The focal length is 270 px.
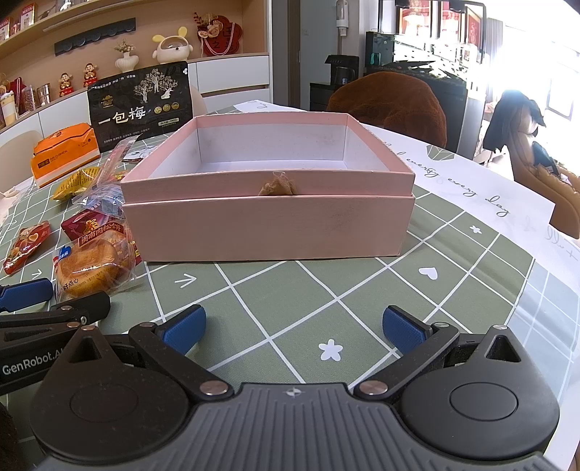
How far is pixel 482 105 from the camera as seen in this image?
1.51m

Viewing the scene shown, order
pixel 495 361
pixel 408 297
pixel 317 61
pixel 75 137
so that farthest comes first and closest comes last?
1. pixel 317 61
2. pixel 75 137
3. pixel 408 297
4. pixel 495 361

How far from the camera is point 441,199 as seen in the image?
0.27 meters

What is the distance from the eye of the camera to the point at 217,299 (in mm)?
164

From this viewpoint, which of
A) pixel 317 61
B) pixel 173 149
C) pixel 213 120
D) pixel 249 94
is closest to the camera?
pixel 173 149

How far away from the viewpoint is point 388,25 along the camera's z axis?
5.829 ft

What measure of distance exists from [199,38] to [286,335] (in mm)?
1683

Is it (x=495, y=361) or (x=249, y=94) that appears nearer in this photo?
(x=495, y=361)

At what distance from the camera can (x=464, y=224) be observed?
23.1 centimetres

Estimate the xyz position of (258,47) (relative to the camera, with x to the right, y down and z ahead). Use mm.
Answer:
(-202, -1122, 1228)

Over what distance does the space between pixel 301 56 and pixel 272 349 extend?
329.9 cm

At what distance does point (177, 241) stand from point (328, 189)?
0.11 metres

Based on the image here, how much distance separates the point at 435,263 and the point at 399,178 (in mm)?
83

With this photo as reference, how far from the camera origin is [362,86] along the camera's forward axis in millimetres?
932

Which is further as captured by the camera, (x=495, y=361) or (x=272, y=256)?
(x=272, y=256)

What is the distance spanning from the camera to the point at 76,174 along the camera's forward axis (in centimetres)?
27.5

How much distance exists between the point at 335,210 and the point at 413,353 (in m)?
0.11

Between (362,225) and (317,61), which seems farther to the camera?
(317,61)

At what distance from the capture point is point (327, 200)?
15.3 centimetres

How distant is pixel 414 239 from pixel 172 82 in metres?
0.57

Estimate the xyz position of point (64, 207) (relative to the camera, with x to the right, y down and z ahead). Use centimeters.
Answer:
(-31.5, -5.1, 27.0)

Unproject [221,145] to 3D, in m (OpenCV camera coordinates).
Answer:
(-0.086, -0.119, 0.300)

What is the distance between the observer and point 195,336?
0.381ft
